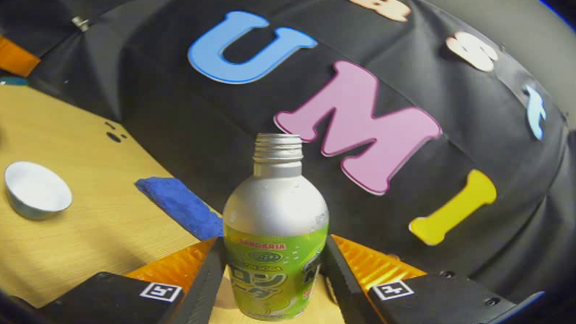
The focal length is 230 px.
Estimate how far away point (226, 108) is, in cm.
57.8
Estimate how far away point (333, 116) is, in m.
0.545
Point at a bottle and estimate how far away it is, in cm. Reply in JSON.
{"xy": [277, 216], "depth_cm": 11.5}
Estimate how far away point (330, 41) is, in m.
0.553
